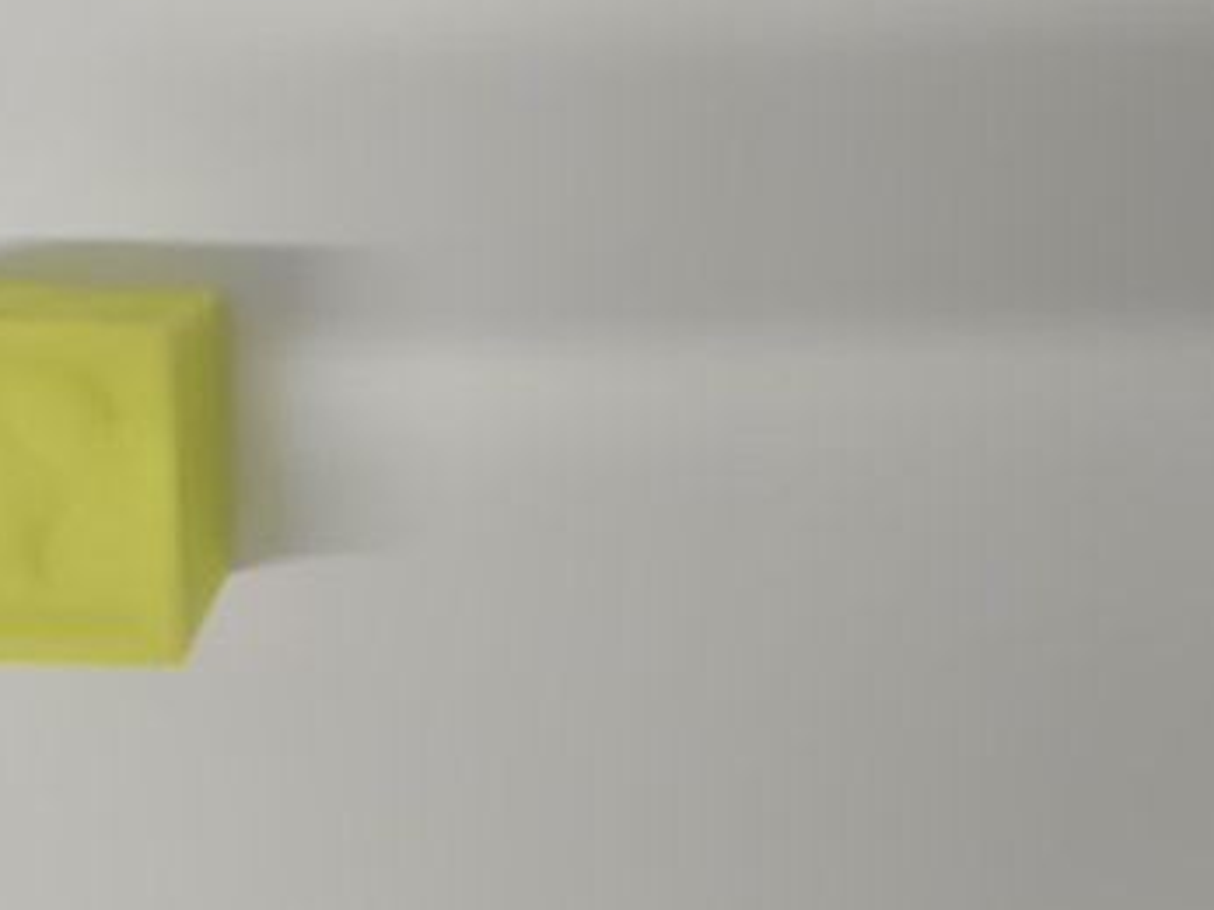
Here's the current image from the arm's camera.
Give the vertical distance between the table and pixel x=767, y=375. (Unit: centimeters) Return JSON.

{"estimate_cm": 0.0}

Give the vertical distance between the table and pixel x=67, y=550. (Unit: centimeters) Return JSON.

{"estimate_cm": 4.7}

